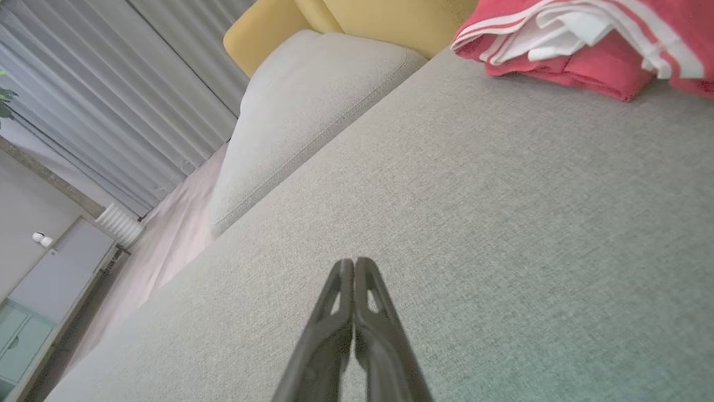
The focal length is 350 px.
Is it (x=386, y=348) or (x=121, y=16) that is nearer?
(x=386, y=348)

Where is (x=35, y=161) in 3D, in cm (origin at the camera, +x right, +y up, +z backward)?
(-279.0, 35.5, -291.5)

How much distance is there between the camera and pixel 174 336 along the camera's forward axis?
31.1 cm

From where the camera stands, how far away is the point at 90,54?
10.442ft

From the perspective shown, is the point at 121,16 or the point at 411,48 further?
the point at 121,16

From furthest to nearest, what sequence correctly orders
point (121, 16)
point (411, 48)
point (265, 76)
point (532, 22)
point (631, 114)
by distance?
point (121, 16) > point (265, 76) > point (411, 48) > point (532, 22) > point (631, 114)

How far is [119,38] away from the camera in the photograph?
10.467 ft

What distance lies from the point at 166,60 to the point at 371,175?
3776 millimetres

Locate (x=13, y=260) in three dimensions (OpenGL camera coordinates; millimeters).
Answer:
(-2432, -410, -2285)

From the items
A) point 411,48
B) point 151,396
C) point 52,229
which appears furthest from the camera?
point 52,229

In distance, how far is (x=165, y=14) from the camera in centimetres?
321.2

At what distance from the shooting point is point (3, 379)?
1563mm

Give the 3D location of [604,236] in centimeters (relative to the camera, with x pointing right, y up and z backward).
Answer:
(10.8, -1.5, -15.0)

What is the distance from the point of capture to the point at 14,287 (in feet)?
6.254

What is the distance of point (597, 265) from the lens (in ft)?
0.470

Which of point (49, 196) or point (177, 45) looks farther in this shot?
point (177, 45)

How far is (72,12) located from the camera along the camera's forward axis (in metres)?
3.033

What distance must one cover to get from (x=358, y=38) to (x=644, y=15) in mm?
912

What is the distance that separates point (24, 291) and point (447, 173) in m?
2.745

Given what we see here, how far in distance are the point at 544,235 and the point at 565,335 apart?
0.162ft

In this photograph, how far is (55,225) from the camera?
2.757 m

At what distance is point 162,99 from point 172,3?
84.6 cm

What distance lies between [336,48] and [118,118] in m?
3.361
